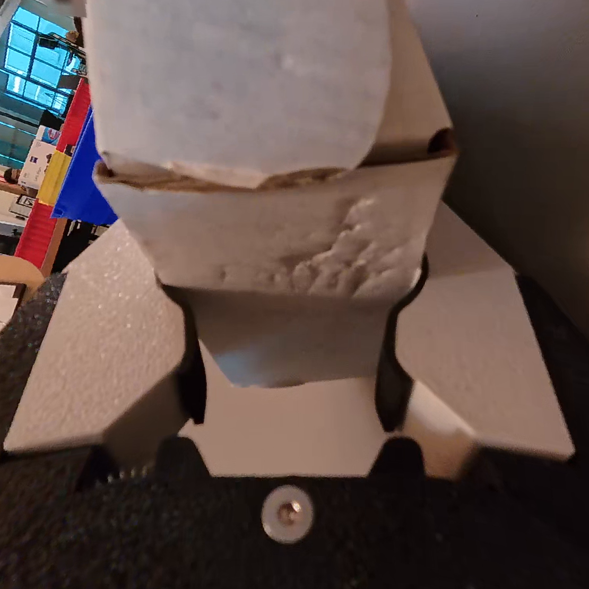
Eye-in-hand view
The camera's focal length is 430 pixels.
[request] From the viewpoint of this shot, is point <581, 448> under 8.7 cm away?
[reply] Yes.
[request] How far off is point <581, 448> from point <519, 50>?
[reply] Estimated: 12.0 cm.
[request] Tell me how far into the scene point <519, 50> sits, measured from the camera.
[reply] Its depth is about 12.6 cm.
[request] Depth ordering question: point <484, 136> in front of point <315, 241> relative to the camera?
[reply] No.
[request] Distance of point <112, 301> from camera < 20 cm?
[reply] Yes.
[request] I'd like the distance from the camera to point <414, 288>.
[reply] About 9.7 cm from the camera.
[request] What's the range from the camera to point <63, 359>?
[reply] 7.5 cm, roughly.
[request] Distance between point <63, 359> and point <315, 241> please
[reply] I get 4.7 cm.
